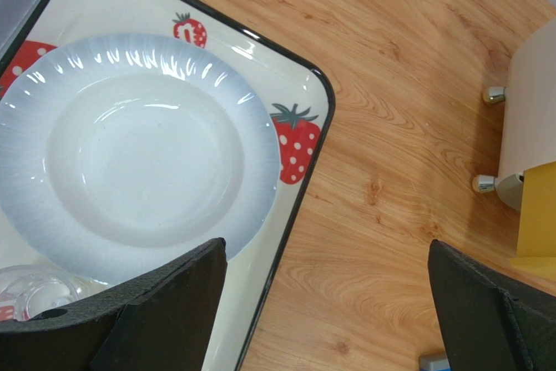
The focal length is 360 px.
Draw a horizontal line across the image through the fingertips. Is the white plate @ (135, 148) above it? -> Yes.
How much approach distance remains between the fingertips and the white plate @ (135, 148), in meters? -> Roughly 0.153 m ahead of the tips.
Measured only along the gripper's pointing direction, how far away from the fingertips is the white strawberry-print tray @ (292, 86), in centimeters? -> Around 25.7 cm to go.
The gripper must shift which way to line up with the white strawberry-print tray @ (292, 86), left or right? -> Left, that's it.
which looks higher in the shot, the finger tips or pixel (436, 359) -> The finger tips are higher in the shot.
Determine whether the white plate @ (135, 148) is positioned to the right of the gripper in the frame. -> No.
